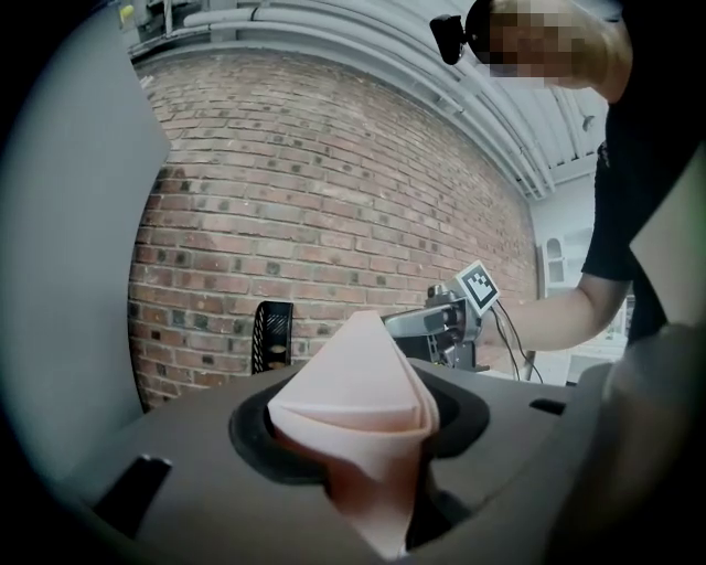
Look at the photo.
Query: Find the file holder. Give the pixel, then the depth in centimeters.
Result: (274, 336), 44.3 centimeters
